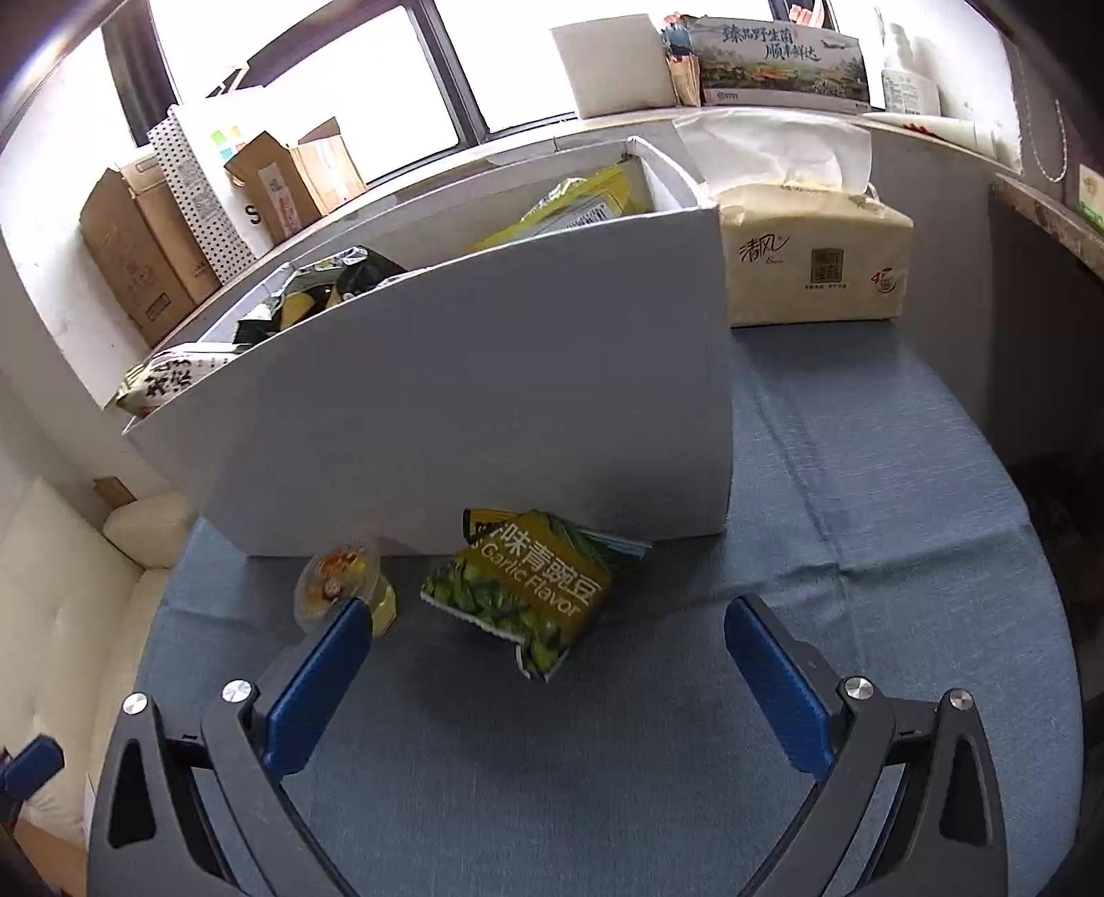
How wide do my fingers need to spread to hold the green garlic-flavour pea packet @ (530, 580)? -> About 47 millimetres
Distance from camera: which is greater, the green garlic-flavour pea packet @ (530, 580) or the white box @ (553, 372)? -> The green garlic-flavour pea packet
